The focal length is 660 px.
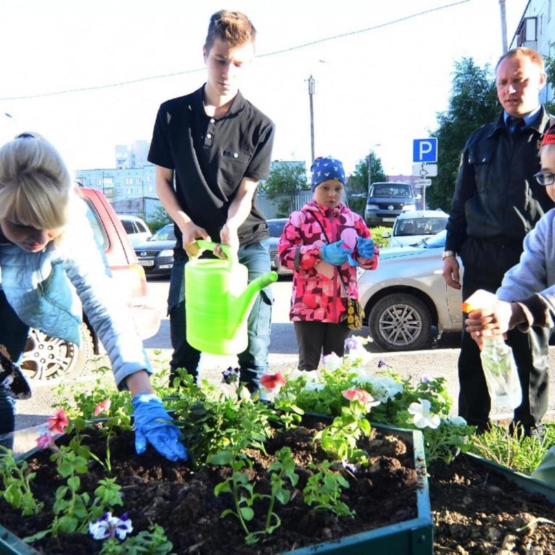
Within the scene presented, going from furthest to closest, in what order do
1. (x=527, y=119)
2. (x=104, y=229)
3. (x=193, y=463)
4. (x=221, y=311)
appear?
(x=104, y=229)
(x=527, y=119)
(x=221, y=311)
(x=193, y=463)

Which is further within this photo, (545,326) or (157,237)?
(157,237)

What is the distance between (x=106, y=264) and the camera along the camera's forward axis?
2482 mm

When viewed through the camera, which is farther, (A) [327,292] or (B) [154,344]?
(B) [154,344]

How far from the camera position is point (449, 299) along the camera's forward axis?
688 cm

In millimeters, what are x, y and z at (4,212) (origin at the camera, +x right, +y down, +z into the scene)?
(-861, -205, 2102)

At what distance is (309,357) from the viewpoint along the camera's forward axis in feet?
13.1

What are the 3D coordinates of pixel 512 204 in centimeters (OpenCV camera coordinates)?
(120, -37, 339)

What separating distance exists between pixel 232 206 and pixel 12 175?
4.02ft

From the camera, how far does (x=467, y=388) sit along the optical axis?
3.62m

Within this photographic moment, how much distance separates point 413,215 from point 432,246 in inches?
255

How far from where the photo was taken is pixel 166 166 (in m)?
3.29

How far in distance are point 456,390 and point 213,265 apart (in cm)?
362

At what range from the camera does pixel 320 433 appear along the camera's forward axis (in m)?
1.98

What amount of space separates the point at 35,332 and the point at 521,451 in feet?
14.0

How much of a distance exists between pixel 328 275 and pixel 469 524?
7.64ft

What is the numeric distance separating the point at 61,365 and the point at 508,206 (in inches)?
164

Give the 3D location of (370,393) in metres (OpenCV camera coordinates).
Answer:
(0.34, 0.42, 2.39)

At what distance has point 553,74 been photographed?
18250mm

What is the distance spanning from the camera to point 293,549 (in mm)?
1426

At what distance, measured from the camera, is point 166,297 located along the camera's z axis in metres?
12.4

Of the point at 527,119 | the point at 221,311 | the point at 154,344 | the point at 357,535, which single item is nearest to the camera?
the point at 357,535

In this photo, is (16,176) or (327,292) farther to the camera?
(327,292)
